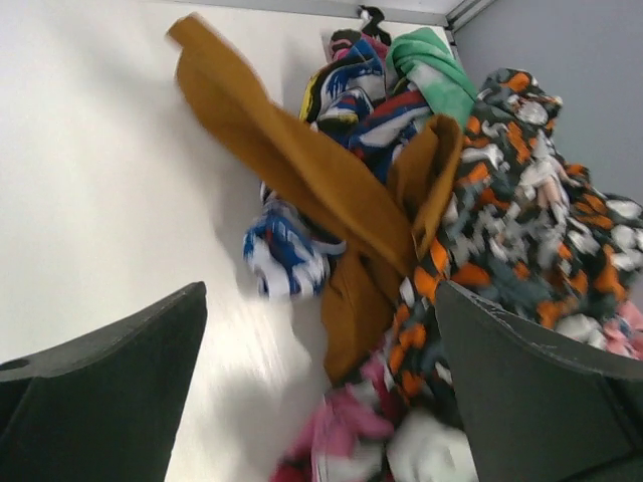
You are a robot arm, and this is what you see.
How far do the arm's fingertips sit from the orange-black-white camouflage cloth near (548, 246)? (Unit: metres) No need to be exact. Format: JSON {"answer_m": 0.27}
